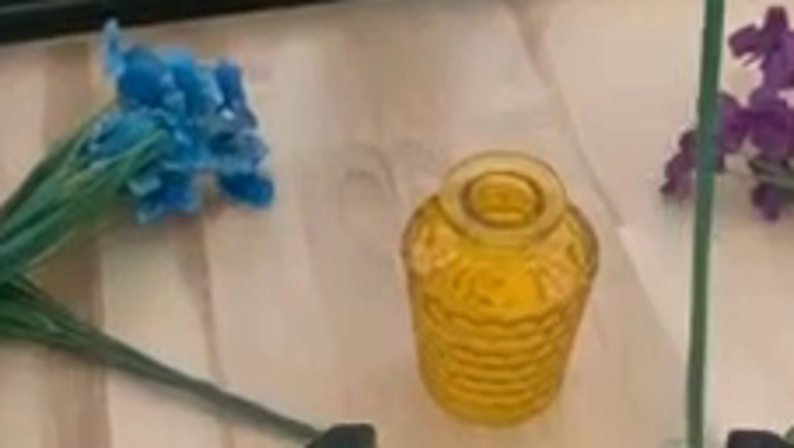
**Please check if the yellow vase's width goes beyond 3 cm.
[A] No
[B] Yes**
B

